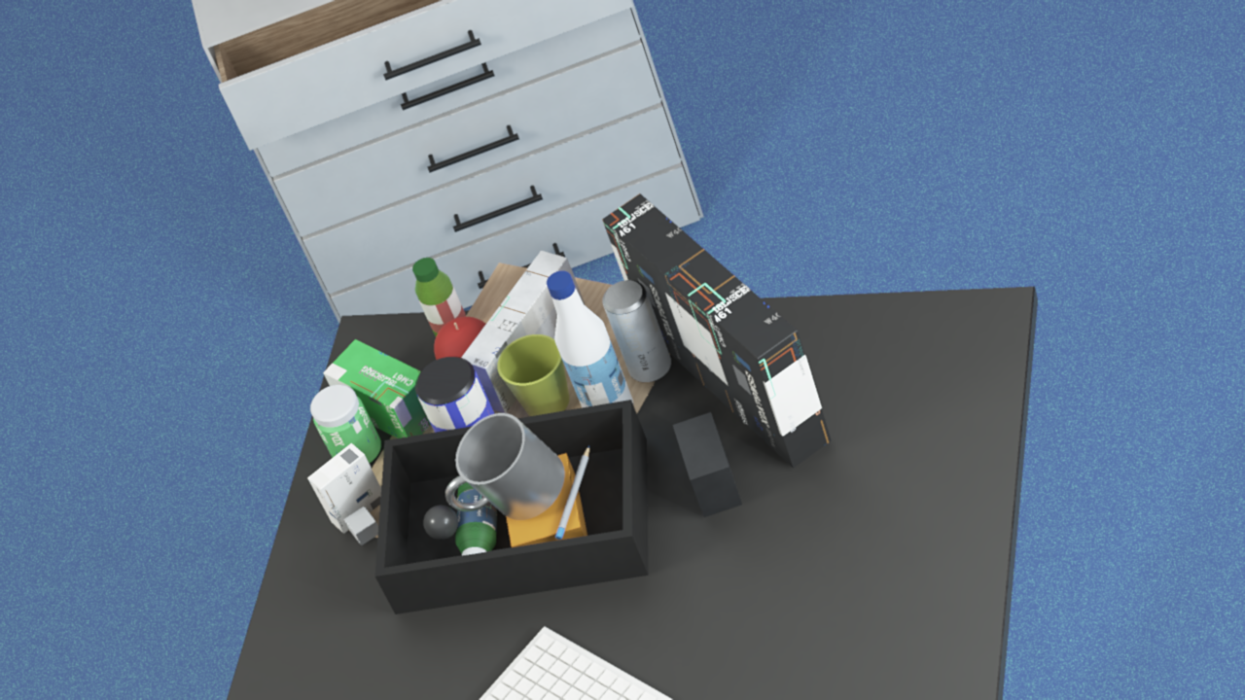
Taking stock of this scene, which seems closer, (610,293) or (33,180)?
(610,293)

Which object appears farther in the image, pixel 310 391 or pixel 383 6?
pixel 310 391

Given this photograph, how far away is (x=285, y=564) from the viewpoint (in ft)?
10.551

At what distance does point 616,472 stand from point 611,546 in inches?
6.56

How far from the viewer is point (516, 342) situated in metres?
3.248

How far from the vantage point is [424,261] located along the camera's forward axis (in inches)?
130.93

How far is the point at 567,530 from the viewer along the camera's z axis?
3.080 meters

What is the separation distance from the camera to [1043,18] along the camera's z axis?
4.726 meters

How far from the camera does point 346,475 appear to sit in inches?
125.13

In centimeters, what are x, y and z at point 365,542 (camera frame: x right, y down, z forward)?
(-30.4, 22.8, 320.5)

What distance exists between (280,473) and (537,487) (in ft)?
4.861

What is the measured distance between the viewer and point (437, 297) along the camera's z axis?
3.330 metres

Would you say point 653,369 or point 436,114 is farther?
point 436,114

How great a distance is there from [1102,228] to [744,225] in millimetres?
604

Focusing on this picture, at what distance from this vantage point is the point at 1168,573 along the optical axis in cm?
390.8

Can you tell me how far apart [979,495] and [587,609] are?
0.458 m

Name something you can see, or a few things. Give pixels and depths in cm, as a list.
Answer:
- bottle [436,294]: 332.8 cm
- box [346,486]: 318.7 cm

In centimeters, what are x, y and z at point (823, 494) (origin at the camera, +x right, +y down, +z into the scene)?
(22.8, 16.4, 308.3)
